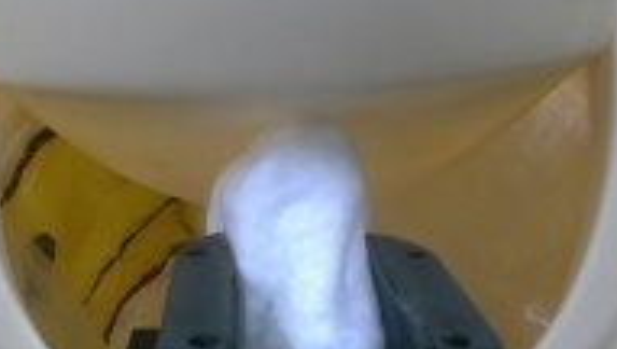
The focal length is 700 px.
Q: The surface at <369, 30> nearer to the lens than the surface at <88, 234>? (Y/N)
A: Y
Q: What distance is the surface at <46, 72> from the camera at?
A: Looks like 4.8 inches.
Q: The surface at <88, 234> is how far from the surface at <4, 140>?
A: Best guess: 1.5 inches.
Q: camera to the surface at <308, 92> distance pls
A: Roughly 4.8 inches from the viewpoint.
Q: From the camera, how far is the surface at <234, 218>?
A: 4.5 inches, roughly.
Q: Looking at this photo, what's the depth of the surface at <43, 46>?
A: That's 4.7 inches.
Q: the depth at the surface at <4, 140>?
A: It's 6.9 inches away.
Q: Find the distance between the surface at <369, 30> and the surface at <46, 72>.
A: Around 2.2 inches.
